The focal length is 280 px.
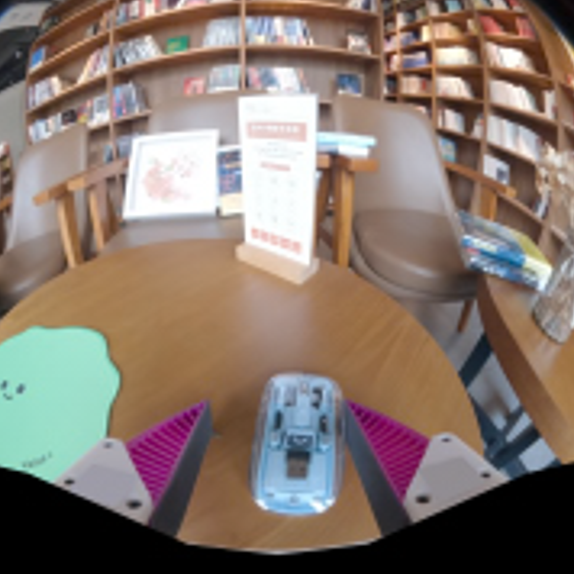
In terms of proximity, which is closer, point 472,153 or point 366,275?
point 366,275

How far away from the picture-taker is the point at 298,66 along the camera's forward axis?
59.09 inches

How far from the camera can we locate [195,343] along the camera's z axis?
0.846 feet

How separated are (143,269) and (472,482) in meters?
0.416

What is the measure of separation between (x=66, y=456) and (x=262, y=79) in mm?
1864

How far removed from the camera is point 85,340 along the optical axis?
0.247 metres

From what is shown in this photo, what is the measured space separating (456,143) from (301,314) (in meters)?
3.013

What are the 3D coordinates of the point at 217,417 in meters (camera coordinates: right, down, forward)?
(-0.052, 0.099, 0.195)

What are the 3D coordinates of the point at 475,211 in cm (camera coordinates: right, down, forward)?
(156.9, -64.4, 189.3)

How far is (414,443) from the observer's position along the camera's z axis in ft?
0.318

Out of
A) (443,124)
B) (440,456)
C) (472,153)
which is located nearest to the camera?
(440,456)

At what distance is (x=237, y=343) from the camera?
0.856 feet

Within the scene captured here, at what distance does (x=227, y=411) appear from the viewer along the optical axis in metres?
0.201

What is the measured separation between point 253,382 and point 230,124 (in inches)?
34.74

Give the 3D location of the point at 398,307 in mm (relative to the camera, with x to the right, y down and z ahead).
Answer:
(130, 23, 312)

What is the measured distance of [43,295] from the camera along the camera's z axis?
0.308 m

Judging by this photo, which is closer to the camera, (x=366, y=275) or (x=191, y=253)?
(x=191, y=253)

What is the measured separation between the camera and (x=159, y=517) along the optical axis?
2.29 inches

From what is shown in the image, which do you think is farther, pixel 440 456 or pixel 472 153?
pixel 472 153

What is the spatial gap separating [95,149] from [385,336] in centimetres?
227.9

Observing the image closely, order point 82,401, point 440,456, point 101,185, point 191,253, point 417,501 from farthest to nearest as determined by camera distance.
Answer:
1. point 101,185
2. point 191,253
3. point 82,401
4. point 440,456
5. point 417,501

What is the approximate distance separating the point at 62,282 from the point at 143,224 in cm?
45.7

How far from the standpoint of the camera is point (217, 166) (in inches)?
31.46
